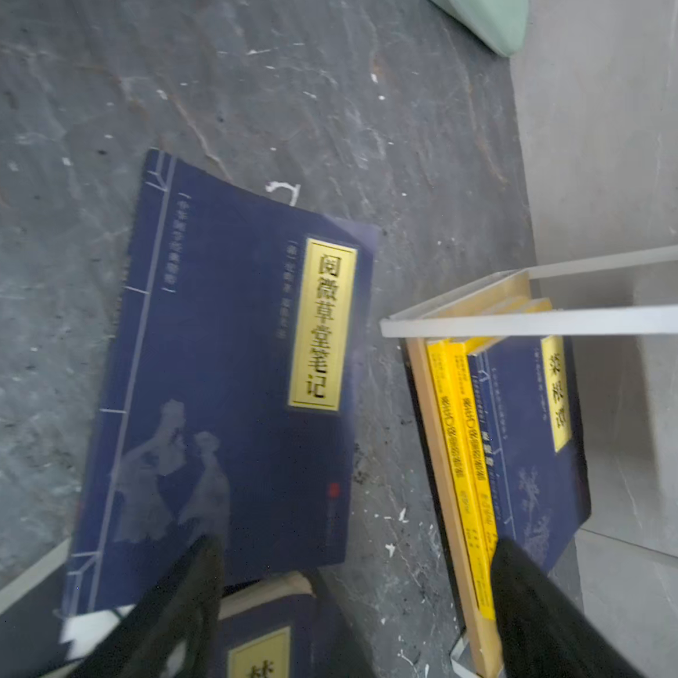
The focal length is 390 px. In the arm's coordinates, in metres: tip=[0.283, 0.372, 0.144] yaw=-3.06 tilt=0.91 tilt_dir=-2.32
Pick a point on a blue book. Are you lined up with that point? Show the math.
Blue book: pixel (221, 449)
Where the gripper would land if it went straight down: (177, 469)
Offset right in the image: about 0.021 m
Offset up in the image: about 0.005 m
Image right, in the arm's axes = (cos(yaw), sin(yaw)) = (cos(-3.06), sin(-3.06)) = (-0.997, -0.082)
Image up, in the arm's axes = (-sin(yaw), cos(yaw)) = (0.082, -0.997)
Move = offset right * image right + offset up * image up = 0.021 * (-0.997, -0.082) + 0.005 * (0.082, -0.997) = (-0.021, -0.007) m
Target = tip + move = (0.283, 0.372) + (-0.021, -0.007) = (0.262, 0.365) m
Distance to move = sqrt((-0.021)^2 + (-0.007)^2) = 0.022 m
Lined up (within 0.02 m)? 0.022 >= 0.02, so no
